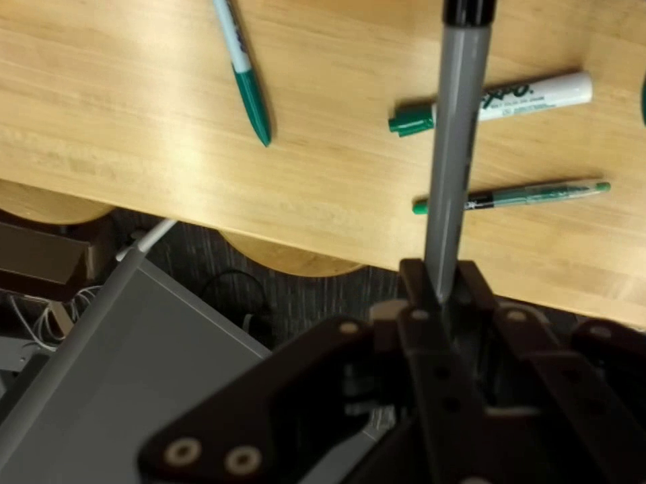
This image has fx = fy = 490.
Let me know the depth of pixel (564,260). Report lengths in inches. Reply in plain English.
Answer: Somewhere near 14.6 inches.
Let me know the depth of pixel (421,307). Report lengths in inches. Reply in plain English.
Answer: Somewhere near 5.2 inches.
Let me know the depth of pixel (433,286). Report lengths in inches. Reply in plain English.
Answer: Somewhere near 6.1 inches.
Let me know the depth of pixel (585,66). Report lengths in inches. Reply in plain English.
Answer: Somewhere near 11.3 inches.
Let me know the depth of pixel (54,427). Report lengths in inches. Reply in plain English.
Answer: Somewhere near 41.4 inches.
